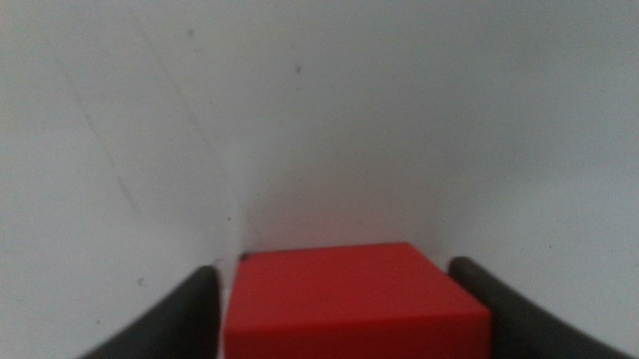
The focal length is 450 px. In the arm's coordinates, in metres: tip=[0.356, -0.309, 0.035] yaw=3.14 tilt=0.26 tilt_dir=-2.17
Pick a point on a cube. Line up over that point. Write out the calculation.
Cube: at (355, 305)
Spot straight below the gripper: (334, 297)
Gap right in the image ≈ 0.001 m
Gap up in the image ≈ 0.007 m
Image right, in the arm's axes = (cos(yaw), sin(yaw)) = (cos(3.14), sin(3.14)) = (-1.000, 0.002)
Image up, in the arm's axes = (-sin(yaw), cos(yaw)) = (-0.002, -1.000)
Move = gap right × image right + gap up × image up = 0.001 × (-1.000, 0.002) + 0.007 × (-0.002, -1.000) = (-0.001, -0.007) m
New position = tip + move = (0.356, -0.309) + (-0.001, -0.007) = (0.355, -0.316) m
Length of the move = √((-0.001)² + (-0.007)²) = 0.007 m
Already lined up (within 0.02 m)? 0.007 < 0.02, so yes
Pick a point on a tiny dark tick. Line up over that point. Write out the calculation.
Tiny dark tick: at (229, 218)
Spot straight below the gripper: (334, 297)
Gap right in the image ≈ -0.027 m
Gap up in the image ≈ 0.019 m
Image right, in the arm's axes = (cos(yaw), sin(yaw)) = (cos(3.14), sin(3.14)) = (-1.000, 0.002)
Image up, in the arm's axes = (-sin(yaw), cos(yaw)) = (-0.002, -1.000)
Move = gap right × image right + gap up × image up = -0.027 × (-1.000, 0.002) + 0.019 × (-0.002, -1.000) = (0.027, -0.019) m
New position = tip + move = (0.356, -0.309) + (0.027, -0.019) = (0.383, -0.328) m
Length of the move = √(0.027² + (-0.019)²) = 0.033 m
Already lined up (within 0.02 m)? 0.033 ≥ 0.02, so no
